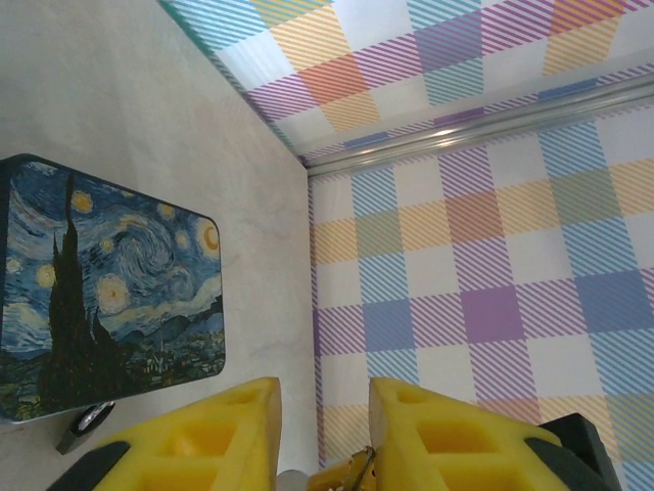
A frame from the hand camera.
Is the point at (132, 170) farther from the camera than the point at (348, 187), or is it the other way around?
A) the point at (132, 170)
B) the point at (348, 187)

B

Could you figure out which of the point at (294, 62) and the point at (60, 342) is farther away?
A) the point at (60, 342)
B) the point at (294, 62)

B

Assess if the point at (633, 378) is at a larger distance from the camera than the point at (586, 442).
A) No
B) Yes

B

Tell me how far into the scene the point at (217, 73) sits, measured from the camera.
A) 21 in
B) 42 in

A

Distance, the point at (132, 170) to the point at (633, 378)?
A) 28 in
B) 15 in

A

